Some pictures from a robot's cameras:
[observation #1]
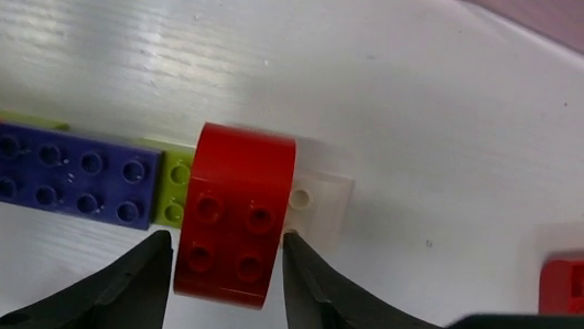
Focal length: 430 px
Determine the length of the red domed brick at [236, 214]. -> about 5.7 cm
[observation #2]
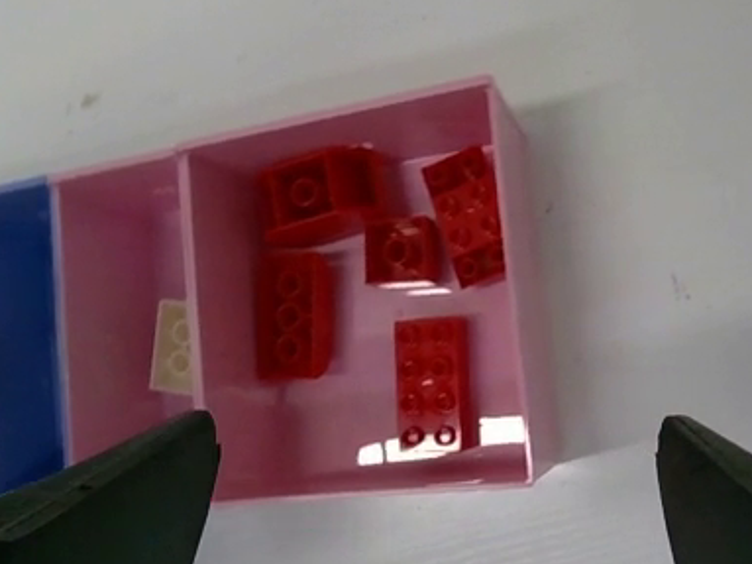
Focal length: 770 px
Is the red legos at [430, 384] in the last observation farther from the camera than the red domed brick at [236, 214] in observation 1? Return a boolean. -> true
